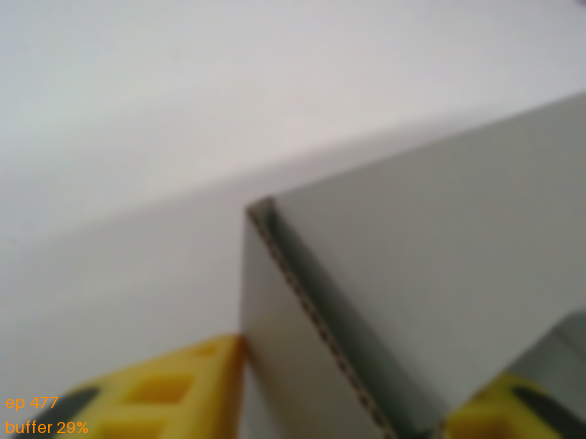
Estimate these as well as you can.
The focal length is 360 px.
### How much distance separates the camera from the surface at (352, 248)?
72 mm

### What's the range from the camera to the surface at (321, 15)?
324 mm

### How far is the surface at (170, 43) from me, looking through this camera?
250 mm

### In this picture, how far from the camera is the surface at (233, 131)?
214 mm

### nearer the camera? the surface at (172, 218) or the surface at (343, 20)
the surface at (172, 218)

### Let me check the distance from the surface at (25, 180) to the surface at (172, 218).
70 mm

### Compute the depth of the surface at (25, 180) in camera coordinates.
165 mm

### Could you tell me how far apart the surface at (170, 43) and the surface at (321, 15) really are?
149 mm

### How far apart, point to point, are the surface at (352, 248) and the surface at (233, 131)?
161 mm

